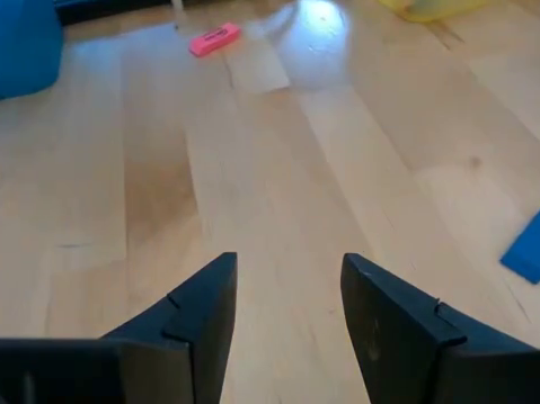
<question>L/R offset to the blue eraser at (531, 257) from the tips? Reply in plain English.</question>
<answer>That's 0.135 metres to the right.</answer>
<question>Suppose you drive the end effector forward by 0.1 metres. Would you still come up short of the blue eraser at (531, 257)? Reply YES or NO.</question>
<answer>NO</answer>
